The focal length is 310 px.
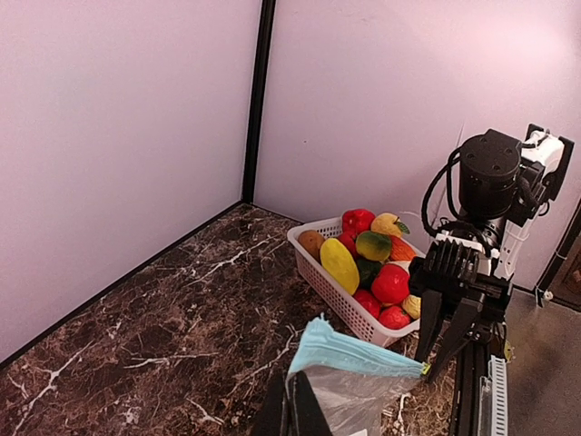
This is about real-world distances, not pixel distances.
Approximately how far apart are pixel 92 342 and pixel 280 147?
0.756 metres

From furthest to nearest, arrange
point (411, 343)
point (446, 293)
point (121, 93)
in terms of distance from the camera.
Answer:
point (411, 343)
point (121, 93)
point (446, 293)

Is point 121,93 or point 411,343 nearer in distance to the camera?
point 121,93

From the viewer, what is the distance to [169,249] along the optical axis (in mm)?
742

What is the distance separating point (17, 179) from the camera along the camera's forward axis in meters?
0.364

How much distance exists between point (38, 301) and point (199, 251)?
40.5 centimetres

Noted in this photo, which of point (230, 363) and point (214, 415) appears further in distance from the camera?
point (230, 363)

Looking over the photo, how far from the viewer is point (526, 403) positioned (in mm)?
410

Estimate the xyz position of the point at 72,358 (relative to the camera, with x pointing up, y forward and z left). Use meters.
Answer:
(-0.243, 0.421, 0.369)

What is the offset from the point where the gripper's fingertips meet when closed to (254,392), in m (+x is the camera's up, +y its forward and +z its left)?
(-0.222, 0.351, 0.048)

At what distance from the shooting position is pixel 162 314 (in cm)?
55.7

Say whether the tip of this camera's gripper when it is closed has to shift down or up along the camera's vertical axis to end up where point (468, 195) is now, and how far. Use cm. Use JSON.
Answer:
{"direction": "up", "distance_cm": 7.5}

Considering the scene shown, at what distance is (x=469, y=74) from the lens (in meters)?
0.629

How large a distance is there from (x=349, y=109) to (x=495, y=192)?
0.659 m

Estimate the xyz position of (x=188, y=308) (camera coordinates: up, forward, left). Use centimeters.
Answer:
(-17.7, 58.4, 18.8)

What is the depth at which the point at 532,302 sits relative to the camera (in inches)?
27.35

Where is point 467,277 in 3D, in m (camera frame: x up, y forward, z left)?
(-0.038, 0.175, -0.119)

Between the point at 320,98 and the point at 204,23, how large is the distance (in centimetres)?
38.6

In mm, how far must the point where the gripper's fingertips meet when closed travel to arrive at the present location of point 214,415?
402

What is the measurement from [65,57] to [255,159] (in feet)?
2.294

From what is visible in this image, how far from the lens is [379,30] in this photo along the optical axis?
2.261ft

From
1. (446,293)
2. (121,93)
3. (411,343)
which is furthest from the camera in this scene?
(411,343)

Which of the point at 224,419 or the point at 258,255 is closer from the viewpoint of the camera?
the point at 224,419

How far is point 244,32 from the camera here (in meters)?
0.756

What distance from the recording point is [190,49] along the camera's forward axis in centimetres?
61.3

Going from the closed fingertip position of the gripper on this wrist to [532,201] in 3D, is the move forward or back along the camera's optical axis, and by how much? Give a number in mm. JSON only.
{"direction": "forward", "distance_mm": 166}

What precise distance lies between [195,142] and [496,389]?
2.909 ft
